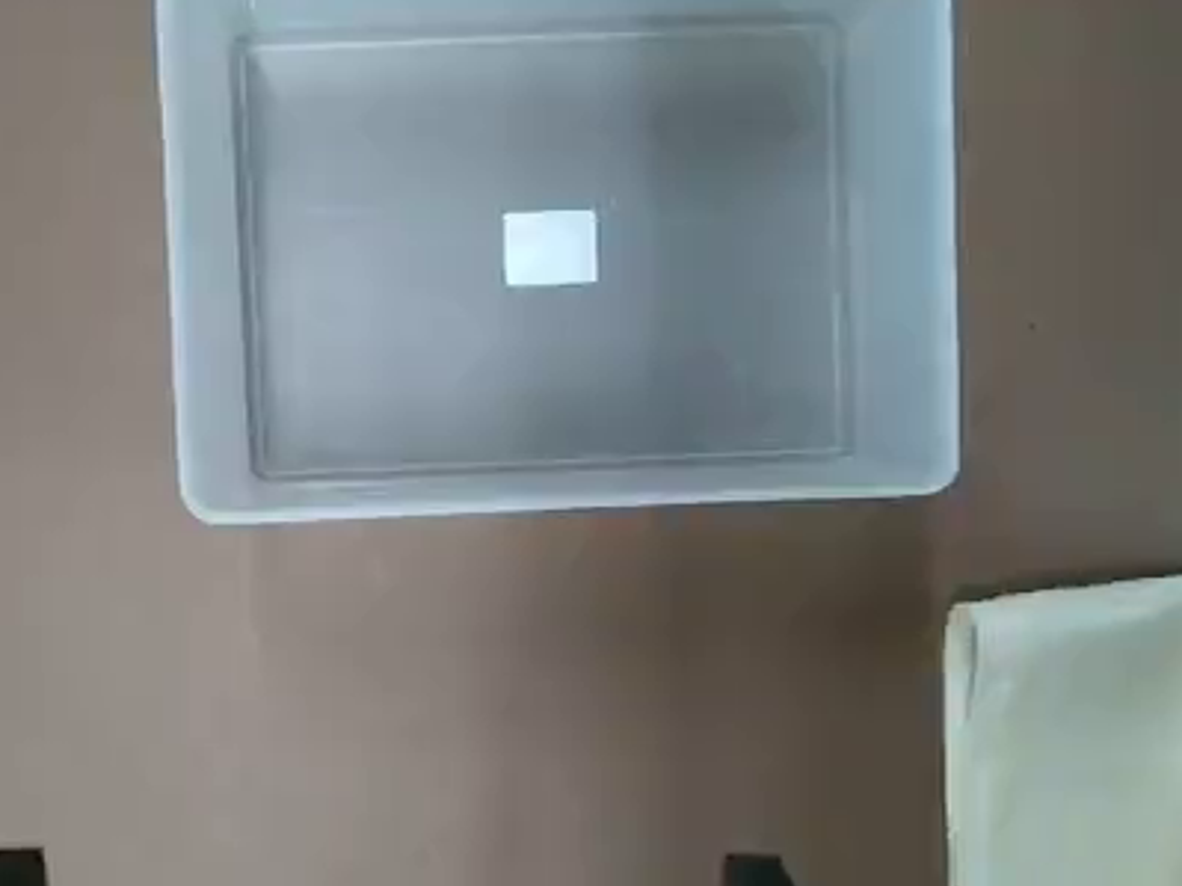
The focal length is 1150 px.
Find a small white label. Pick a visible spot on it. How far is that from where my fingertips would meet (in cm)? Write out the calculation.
Where the fingertips would meet: at (391, 872), depth ≈ 15.6 cm
Small white label: at (549, 244), depth ≈ 56.6 cm
Forward = object depth − fingertip depth = 56.6 − 15.6 = 41.0 cm
Right of the fingertips ≈ 5.6 cm
Down from the fingertips ≈ -17.6 cm
Straight-line distance = √(forward² + right² + down²) = √(41.0² + 5.6² + (-17.6)²) = 45.0 cm
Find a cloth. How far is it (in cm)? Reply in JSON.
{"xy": [1174, 742], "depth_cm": 56.1}
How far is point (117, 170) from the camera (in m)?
0.56
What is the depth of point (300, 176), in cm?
56.4
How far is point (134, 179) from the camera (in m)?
0.56
